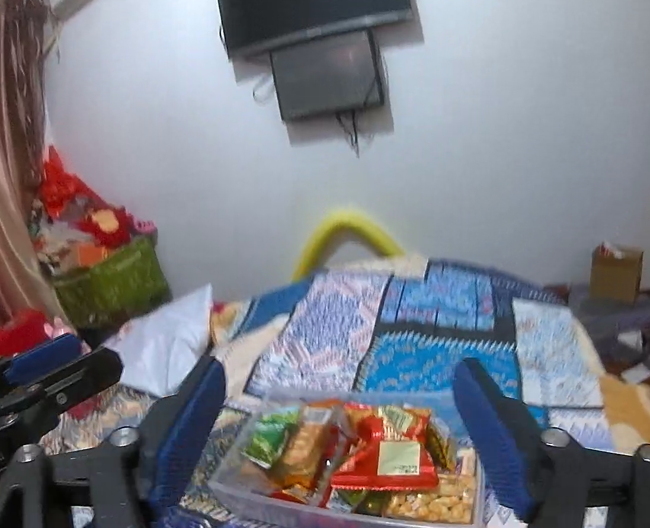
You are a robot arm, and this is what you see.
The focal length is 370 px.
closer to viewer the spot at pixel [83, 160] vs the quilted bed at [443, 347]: The quilted bed at [443, 347]
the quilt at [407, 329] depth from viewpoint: 22 inches
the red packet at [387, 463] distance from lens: 10 inches
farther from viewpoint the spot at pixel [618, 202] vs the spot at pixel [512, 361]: The spot at pixel [618, 202]
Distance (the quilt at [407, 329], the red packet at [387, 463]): 13 inches
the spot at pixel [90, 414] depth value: 30 inches
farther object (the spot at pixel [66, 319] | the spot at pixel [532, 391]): The spot at pixel [66, 319]
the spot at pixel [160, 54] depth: 54 inches
